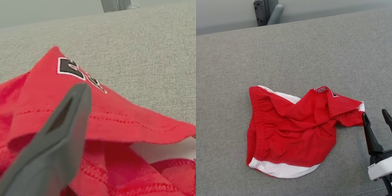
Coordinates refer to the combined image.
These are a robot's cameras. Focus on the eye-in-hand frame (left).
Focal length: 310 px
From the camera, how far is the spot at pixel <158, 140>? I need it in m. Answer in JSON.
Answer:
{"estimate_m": 0.178}
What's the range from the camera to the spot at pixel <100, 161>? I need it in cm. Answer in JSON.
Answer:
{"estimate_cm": 17.7}
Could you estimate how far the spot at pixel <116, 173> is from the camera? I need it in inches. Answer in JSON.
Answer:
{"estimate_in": 7.2}
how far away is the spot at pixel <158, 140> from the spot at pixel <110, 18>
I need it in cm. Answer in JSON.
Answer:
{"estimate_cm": 28.1}
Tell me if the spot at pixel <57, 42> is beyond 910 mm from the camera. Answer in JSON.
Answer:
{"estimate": false}
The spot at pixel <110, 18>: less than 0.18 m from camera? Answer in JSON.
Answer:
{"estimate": false}
